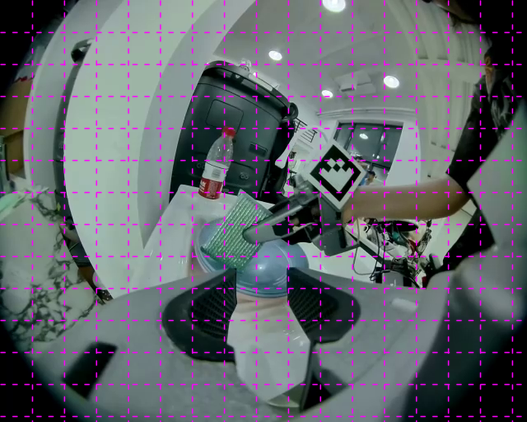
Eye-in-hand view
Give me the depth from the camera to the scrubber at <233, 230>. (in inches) 7.9 inches
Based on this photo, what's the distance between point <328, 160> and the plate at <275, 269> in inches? 9.4 inches
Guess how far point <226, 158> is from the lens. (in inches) 11.9 inches
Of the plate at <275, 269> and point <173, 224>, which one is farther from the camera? the plate at <275, 269>
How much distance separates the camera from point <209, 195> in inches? 12.7 inches
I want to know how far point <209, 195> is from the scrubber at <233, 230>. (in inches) 6.9 inches
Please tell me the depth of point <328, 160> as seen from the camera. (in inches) 5.3 inches
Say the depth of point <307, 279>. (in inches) 3.3 inches
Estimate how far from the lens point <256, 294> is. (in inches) 6.0 inches
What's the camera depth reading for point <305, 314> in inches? 3.1 inches
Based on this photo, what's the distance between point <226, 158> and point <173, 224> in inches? 8.0 inches
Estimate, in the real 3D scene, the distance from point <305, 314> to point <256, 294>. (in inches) 3.7 inches
